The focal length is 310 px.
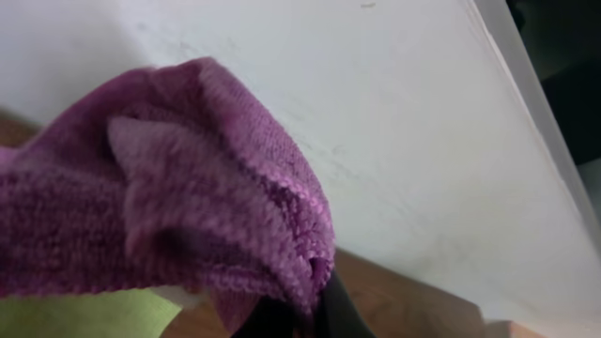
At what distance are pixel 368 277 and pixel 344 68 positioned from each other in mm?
467

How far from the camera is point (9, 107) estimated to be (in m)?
0.295

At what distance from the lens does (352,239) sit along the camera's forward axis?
584 mm

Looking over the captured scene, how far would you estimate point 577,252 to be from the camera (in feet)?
2.205

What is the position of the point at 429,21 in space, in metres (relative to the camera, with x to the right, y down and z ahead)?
(0.109, -0.128, 0.262)

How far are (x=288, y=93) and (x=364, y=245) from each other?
0.392m

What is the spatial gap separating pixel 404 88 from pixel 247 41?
164mm

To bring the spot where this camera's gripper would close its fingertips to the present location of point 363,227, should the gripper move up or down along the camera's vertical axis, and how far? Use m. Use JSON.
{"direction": "down", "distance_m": 0.071}

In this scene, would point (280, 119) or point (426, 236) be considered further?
point (426, 236)

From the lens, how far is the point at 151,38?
264 millimetres

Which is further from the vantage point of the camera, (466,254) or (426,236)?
(466,254)

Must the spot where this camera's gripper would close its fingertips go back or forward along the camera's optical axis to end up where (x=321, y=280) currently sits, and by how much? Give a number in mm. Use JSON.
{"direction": "back", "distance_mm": 18}

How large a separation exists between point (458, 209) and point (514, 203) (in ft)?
0.291

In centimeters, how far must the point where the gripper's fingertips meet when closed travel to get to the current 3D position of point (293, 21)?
22.9

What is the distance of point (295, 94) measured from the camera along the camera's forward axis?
32.0cm

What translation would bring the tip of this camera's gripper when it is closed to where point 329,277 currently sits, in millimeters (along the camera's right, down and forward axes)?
(8, -5, -15)

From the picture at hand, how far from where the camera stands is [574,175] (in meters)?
0.454

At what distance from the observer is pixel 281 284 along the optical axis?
0.073 meters

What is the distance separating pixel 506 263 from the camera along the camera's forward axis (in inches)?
28.15

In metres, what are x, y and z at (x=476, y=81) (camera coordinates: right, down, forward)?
(0.178, -0.091, 0.311)

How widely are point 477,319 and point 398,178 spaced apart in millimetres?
850

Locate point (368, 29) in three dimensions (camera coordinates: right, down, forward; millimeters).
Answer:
(58, -123, 267)

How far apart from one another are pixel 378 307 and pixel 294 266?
0.610 m

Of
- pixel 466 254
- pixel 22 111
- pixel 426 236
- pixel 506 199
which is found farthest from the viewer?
pixel 466 254

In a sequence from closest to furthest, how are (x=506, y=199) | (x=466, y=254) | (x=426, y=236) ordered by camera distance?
(x=506, y=199) < (x=426, y=236) < (x=466, y=254)

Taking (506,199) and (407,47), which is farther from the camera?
(506,199)

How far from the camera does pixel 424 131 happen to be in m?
0.366
